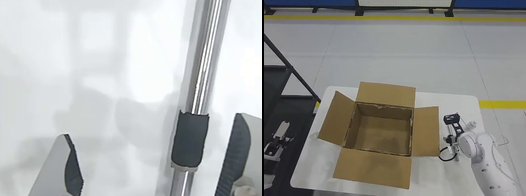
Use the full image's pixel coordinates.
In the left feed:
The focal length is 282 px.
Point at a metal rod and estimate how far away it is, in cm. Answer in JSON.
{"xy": [212, 7], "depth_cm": 15.5}
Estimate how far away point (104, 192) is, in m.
0.20
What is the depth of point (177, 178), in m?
0.18
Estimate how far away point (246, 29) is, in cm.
16.4
